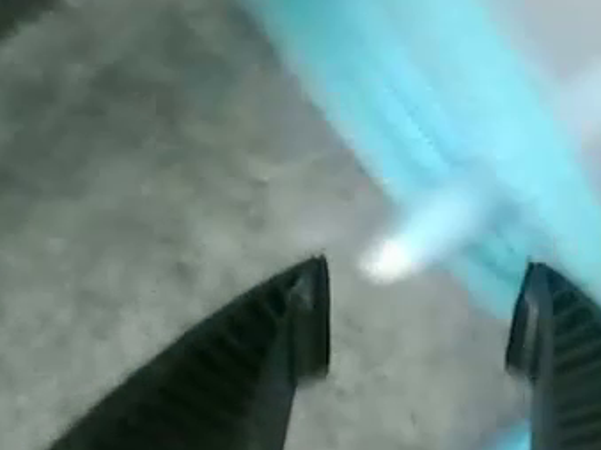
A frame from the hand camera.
Input: For the log: distance between pixel (50, 172) and pixel (195, 264)? In centimetres, please.
Output: ~4.5cm
Input: What distance is there between pixel (133, 204) and pixel (149, 98)? In centimetres, please.
Output: ~2.9cm
Input: From where this photo was taken, how far away is pixel (192, 116)? In centimetres, please.
Output: ~21.9cm
